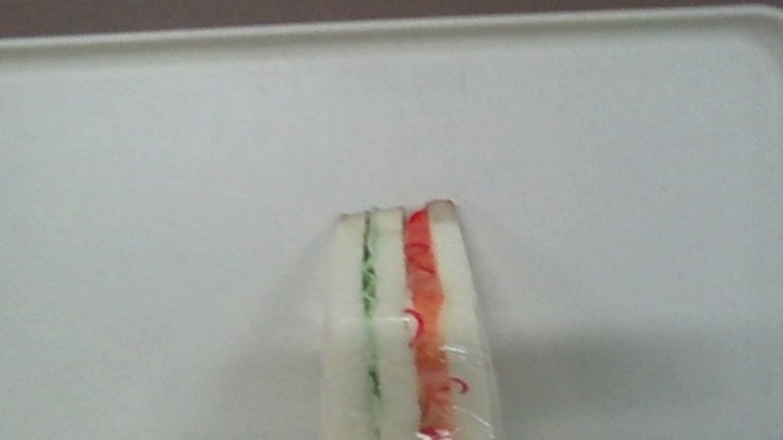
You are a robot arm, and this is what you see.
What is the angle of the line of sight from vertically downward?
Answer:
4°
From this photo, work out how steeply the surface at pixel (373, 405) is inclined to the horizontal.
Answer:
38°
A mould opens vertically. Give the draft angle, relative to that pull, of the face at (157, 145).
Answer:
90°
